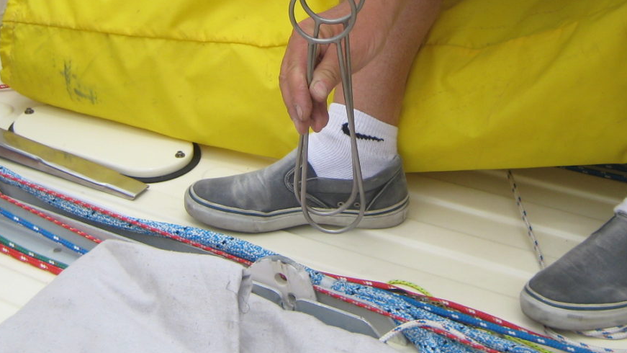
A grasp on the gray slip-on sneaker seen at <281, 200> requires a jaw opening of about 9 centimetres.
distance from the metal ring in hand seen at <317, 16> to the gray slip-on sneaker seen at <281, 200> is roughly 44 centimetres
Based on the photo, the length of the gray slip-on sneaker seen at <281, 200> is estimated at 28 centimetres.
Of the metal ring in hand seen at <317, 16> and the gray slip-on sneaker seen at <281, 200>, the one sitting further away is the gray slip-on sneaker.
